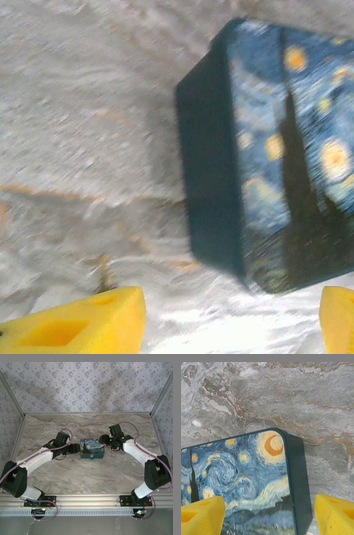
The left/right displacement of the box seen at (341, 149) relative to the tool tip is 60 millimeters right.
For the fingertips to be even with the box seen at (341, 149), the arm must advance 88 millimeters.
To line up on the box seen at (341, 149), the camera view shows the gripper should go up.
